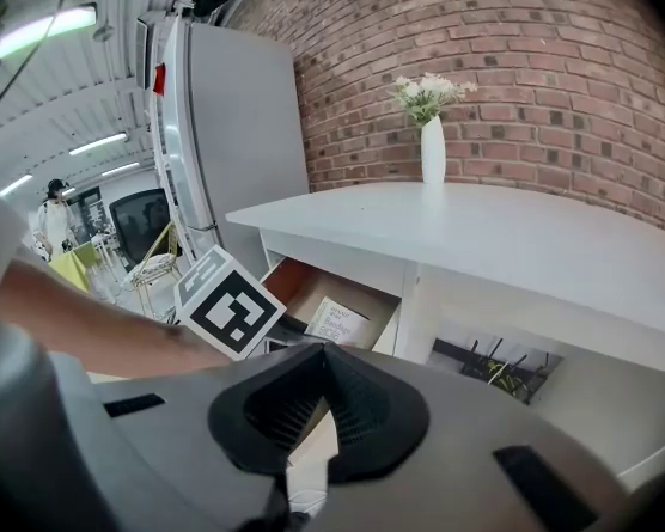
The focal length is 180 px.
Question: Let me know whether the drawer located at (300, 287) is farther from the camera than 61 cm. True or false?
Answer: false

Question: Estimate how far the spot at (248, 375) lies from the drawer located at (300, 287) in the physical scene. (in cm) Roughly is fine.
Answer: I'd say 41 cm.

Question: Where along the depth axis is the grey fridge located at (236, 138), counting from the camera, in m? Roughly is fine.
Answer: The camera is 0.53 m from the grey fridge located at (236, 138).

